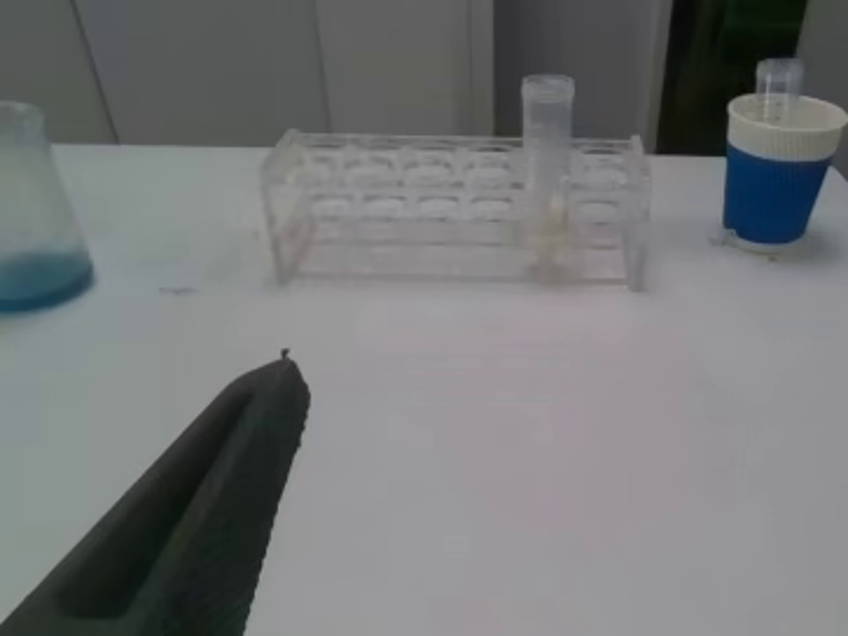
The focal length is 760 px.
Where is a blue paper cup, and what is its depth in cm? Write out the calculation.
Pixel: (779, 160)
Opposite edges: (728, 171), (824, 176)
Span in the image = √((824 - 728)² + (176 - 171)²) = 96 px
Real span ≈ 6.3 cm
Depth = focal length × real span / span in the image = 760 × 6.3 / 96 = 49.9 cm
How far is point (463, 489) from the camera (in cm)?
34.9
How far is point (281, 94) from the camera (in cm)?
135.6
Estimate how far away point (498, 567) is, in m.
0.315
